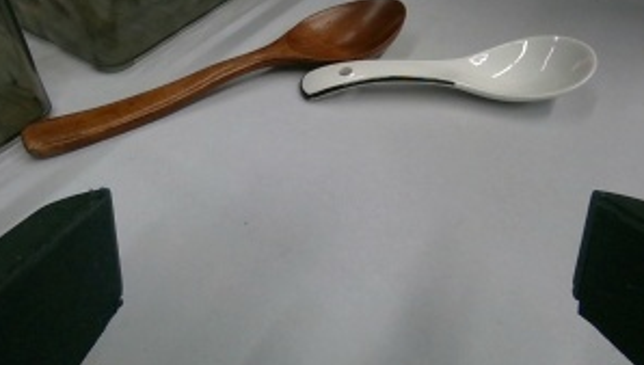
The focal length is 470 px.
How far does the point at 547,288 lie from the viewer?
0.161 metres

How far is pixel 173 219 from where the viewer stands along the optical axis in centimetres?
16.3

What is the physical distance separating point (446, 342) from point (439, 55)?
155 mm

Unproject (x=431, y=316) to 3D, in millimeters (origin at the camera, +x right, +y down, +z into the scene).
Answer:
(34, 42, 150)

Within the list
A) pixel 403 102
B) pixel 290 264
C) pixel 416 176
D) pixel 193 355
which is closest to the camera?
pixel 193 355

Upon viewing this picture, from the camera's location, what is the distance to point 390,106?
0.214 meters

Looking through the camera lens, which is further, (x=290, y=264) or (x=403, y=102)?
(x=403, y=102)

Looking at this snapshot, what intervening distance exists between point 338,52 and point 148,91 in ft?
0.287

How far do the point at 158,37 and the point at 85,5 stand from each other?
4.0 cm

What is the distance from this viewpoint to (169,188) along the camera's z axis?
0.171m

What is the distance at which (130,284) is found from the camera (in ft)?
0.477

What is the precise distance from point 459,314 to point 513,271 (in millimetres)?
28

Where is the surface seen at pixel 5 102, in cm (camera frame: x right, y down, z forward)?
(-11.7, -3.0, 16.8)

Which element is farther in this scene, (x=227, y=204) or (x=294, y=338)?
(x=227, y=204)

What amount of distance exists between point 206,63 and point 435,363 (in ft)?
0.534

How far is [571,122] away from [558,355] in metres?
0.118

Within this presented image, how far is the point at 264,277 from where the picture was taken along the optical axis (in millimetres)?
152

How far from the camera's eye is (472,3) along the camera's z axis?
0.941ft

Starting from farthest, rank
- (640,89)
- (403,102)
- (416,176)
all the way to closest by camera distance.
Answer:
(640,89), (403,102), (416,176)

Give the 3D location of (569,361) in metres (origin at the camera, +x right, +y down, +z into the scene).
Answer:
(0.075, 0.054, 0.145)

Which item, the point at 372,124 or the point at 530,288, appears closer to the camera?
the point at 530,288

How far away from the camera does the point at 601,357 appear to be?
0.147 meters

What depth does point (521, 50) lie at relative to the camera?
22.9 centimetres
